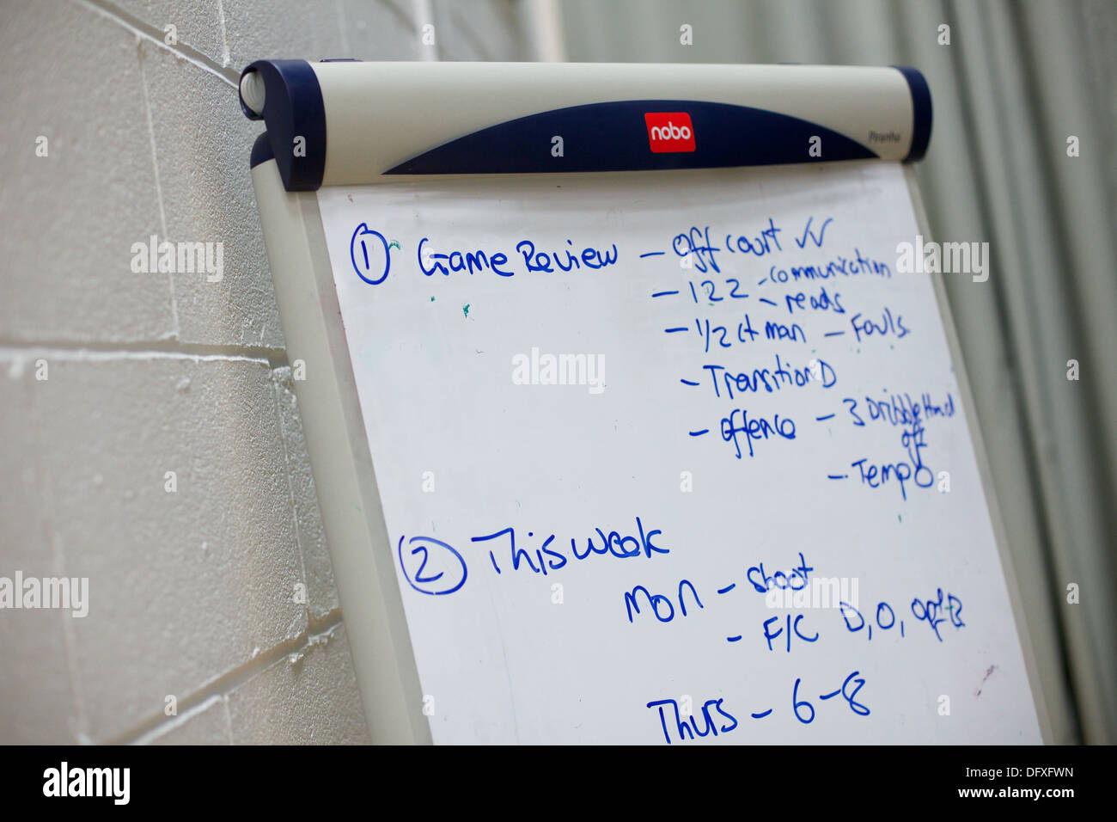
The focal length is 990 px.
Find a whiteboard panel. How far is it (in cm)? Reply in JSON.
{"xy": [674, 460], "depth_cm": 95.9}
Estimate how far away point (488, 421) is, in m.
0.895
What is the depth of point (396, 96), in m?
0.891
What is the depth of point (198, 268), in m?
0.893
